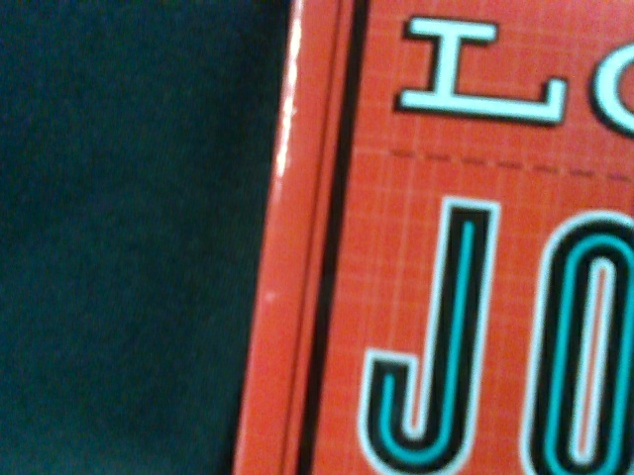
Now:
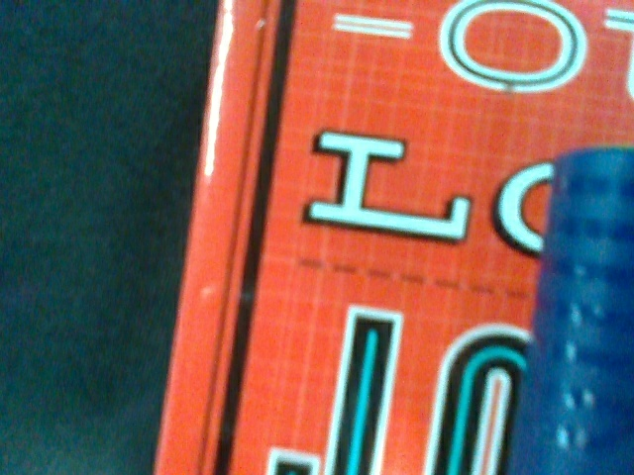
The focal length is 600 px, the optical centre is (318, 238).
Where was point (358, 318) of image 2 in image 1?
[453, 208]
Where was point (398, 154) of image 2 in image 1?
[491, 37]
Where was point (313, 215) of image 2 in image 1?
[404, 104]
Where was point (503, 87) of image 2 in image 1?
out of view
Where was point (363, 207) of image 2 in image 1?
[455, 93]
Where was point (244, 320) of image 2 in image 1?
[333, 216]
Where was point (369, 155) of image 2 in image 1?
[461, 39]
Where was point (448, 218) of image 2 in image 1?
[544, 100]
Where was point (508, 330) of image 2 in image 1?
[611, 216]
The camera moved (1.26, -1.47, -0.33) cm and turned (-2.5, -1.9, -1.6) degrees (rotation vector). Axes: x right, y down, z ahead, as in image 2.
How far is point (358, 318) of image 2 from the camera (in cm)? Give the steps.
Same point in image 1: (453, 208)
Lens distortion: small
Without the rotation = (453, 208) rotated by (2.5, 1.9, 1.6) degrees = (476, 185)
Disparity in y = 185 - 318 = -133 px
Pixels from centre = 185 - 238 = -53 px
Depth = (focal length × move down - pixels from centre × move ahead) / disparity = (600 × (-1.47) - (-53) × (-0.33)) / (-133) = (-882 - 17.49) / (-133) = -899.49 / (-133) = 6.8 cm
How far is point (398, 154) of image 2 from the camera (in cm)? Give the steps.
Same point in image 1: (491, 37)
Lens distortion: small
Without the rotation = (491, 37) rotated by (2.5, 1.9, 1.6) degrees = (522, 11)
Disparity in y = 11 - 154 = -143 px
Pixels from centre = 11 - 238 = -227 px
Depth = (focal length × move down - pixels from centre × move ahead) / disparity = (600 × (-1.47) - (-227) × (-0.33)) / (-143) = (-882 - 74.91) / (-143) = -956.91 / (-143) = 6.7 cm
